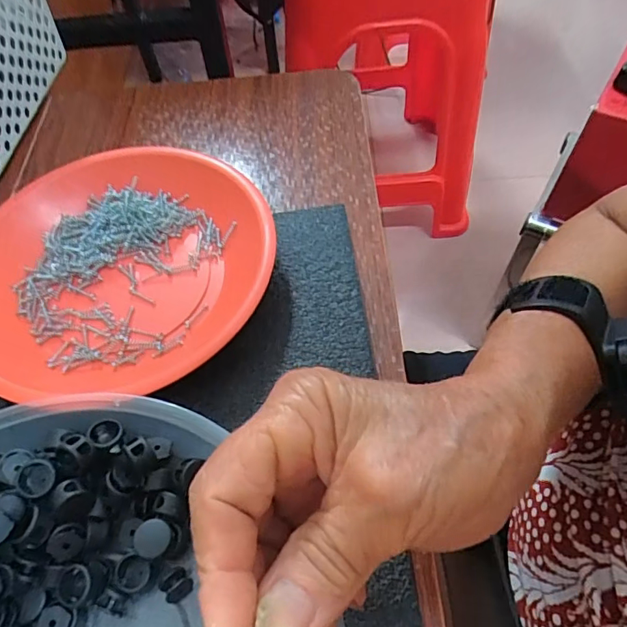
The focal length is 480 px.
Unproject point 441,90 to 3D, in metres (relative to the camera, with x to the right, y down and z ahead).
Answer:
(0.242, -0.419, 0.939)

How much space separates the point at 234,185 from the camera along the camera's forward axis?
1.050ft

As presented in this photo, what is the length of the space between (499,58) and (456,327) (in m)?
0.69

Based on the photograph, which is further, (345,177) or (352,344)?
(345,177)

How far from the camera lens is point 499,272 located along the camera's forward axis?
956 millimetres

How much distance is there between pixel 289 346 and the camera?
0.907 feet

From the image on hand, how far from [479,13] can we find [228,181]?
664 mm

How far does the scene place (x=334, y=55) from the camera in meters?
0.80

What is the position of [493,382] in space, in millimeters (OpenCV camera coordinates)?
(61, 23, 160)

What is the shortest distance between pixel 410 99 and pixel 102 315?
1.00 m

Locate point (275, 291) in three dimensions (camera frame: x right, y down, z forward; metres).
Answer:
(-0.024, -0.013, 0.300)

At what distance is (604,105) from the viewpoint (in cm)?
51.6

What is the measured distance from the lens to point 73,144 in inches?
16.43

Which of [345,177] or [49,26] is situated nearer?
[345,177]

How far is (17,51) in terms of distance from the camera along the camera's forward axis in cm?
40.1

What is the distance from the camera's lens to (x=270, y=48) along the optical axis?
127.9cm

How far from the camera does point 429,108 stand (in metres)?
1.05

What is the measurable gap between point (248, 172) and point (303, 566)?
31.9cm

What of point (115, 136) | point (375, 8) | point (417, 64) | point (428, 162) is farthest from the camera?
point (428, 162)

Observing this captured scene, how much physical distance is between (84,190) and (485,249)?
82.5cm

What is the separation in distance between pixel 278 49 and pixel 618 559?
1.40 metres

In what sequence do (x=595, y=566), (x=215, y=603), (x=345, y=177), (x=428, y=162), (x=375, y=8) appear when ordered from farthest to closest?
(x=428, y=162) → (x=375, y=8) → (x=345, y=177) → (x=595, y=566) → (x=215, y=603)

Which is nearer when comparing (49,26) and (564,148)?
(49,26)
